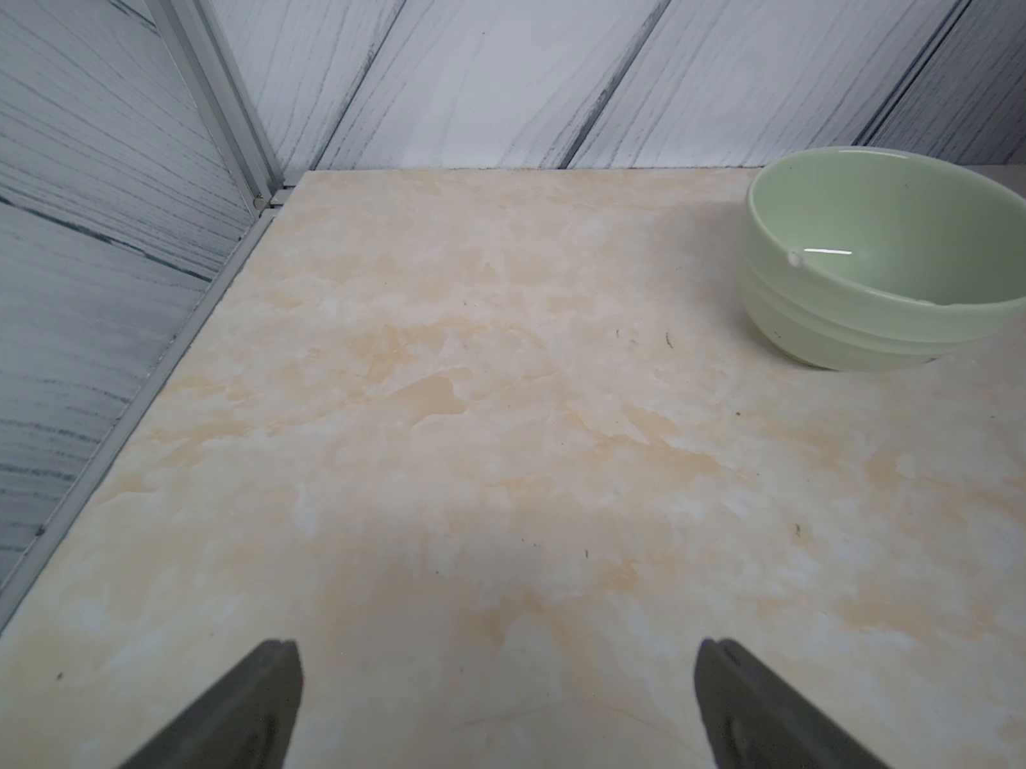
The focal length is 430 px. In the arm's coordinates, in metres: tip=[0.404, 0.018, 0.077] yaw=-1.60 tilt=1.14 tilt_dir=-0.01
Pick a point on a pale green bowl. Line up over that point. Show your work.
Pale green bowl: pixel (894, 254)
Going straight down, the gripper lands at: (490, 689)
Error right in the picture: about 0.209 m
Error up in the picture: about 0.172 m
Picture right, in the arm's axes = (cos(yaw), sin(yaw)) = (cos(-1.60), sin(-1.60)) = (-0.029, -1.000)
Picture up, in the arm's axes = (-sin(yaw), cos(yaw)) = (1.000, -0.029)
Move = error right * picture right + error up * picture up = 0.209 * (-0.029, -1.000) + 0.172 * (1.000, -0.029) = (0.166, -0.214) m
Target = tip + move = (0.404, 0.018) + (0.166, -0.214) = (0.570, -0.196) m
Length of the move = sqrt(0.166^2 + (-0.214)^2) = 0.271 m
Lined up already (within 0.02 m)? 0.271 >= 0.02, so no
